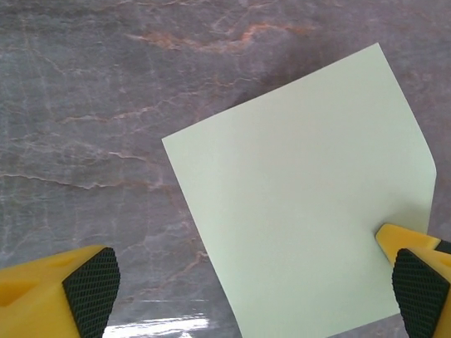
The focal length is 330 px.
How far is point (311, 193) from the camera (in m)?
0.247
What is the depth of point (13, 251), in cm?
18.3
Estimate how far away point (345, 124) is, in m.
0.249
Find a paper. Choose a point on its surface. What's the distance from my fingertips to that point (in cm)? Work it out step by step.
Where the fingertips would meet: at (255, 260), depth ~ 9.4 cm
Paper: at (292, 176), depth ~ 24.8 cm
Forward = object depth - fingertip depth = 24.8 - 9.4 = 15.4 cm
Right of the fingertips ~ 3.0 cm
Down from the fingertips ~ -0.7 cm
Total distance = sqrt(forward**2 + right**2 + down**2) = sqrt(15.4**2 + 3.0**2 + (-0.7)**2) = 15.7 cm
